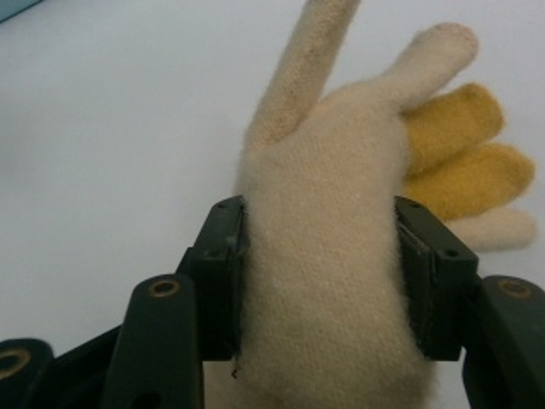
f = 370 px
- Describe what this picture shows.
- A cream knitted glove with two mustard-yellow fingers is held between the dark jaws of a gripper above a plain pale surface.
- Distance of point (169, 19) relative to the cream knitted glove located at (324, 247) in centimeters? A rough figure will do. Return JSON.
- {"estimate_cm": 23}
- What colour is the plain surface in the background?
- Pale greyish white
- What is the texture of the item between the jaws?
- Soft, fuzzy knit
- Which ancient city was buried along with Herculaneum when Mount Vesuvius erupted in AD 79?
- Pompeii was buried in that eruption.
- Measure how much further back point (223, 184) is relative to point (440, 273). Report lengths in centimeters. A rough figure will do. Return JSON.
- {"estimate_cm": 12}
